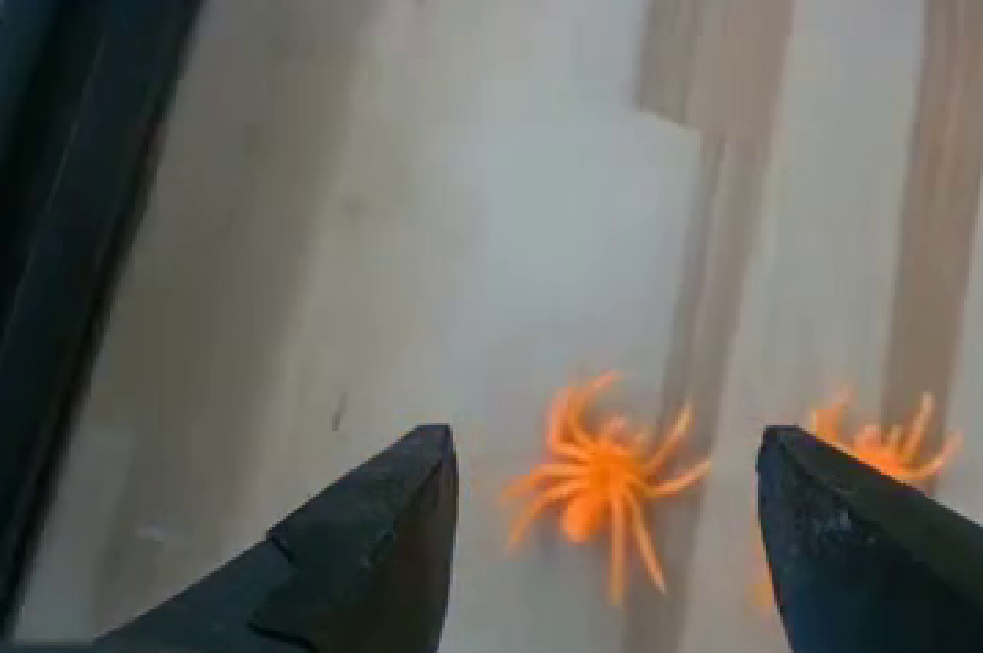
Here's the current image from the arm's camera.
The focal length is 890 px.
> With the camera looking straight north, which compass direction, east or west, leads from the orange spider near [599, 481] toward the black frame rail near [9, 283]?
west
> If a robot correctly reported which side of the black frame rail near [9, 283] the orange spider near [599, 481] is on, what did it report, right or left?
right
